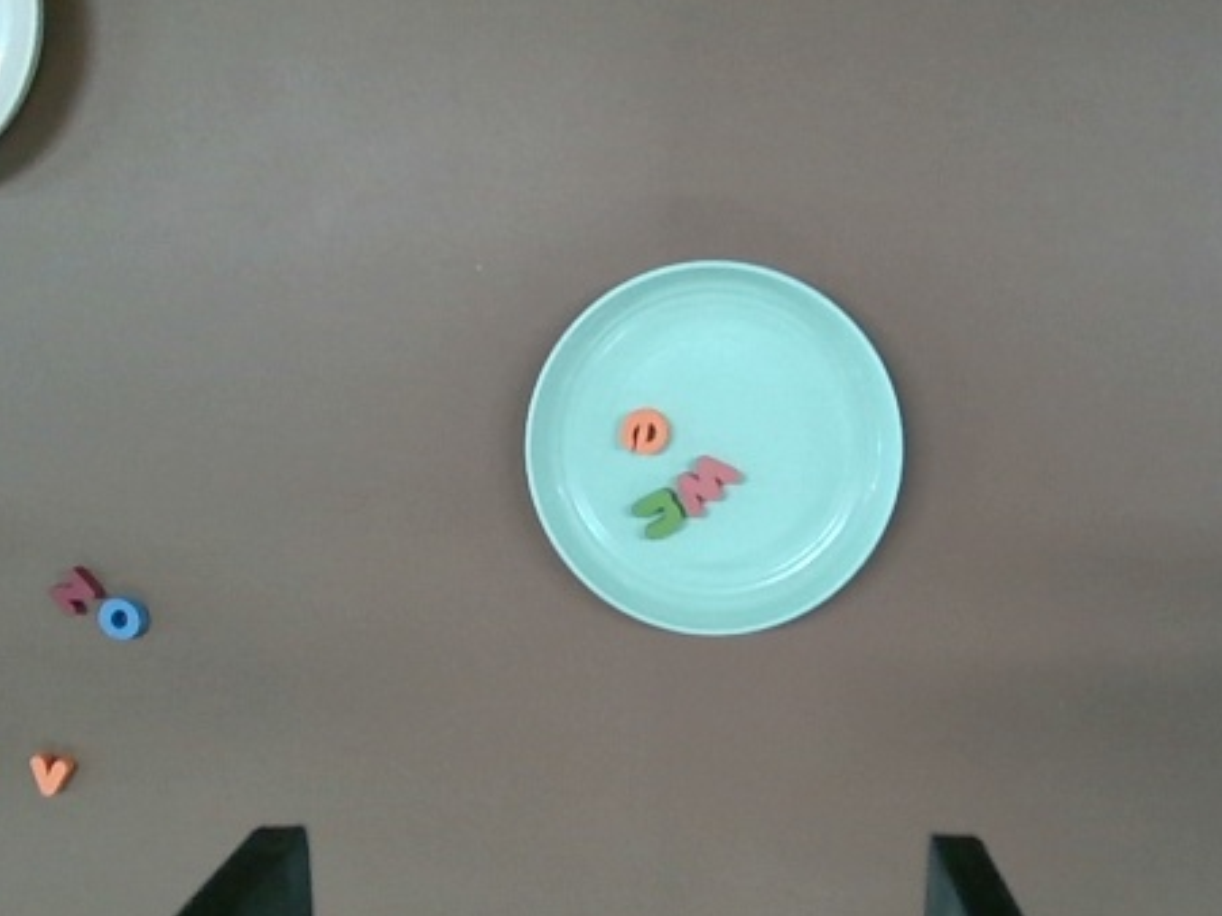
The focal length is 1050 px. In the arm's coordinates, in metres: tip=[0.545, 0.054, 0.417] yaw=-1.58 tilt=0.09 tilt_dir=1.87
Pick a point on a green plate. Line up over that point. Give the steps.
Green plate: at (778, 364)
Where the gripper would land: (733, 477)
Error right in the picture ≈ 0.024 m
Error up in the picture ≈ 0.061 m
Picture right, in the arm's axes = (cos(yaw), sin(yaw)) = (cos(-1.58), sin(-1.58)) = (-0.009, -1.000)
Picture up, in the arm's axes = (-sin(yaw), cos(yaw)) = (1.000, -0.009)
Move = error right * picture right + error up * picture up = 0.024 * (-0.009, -1.000) + 0.061 * (1.000, -0.009) = (0.061, -0.025) m
New position = tip + move = (0.545, 0.054) + (0.061, -0.025) = (0.606, 0.029) m
Length of the move = sqrt(0.061^2 + (-0.025)^2) = 0.066 m
Lined up already (within 0.02 m)? 0.066 >= 0.02, so no
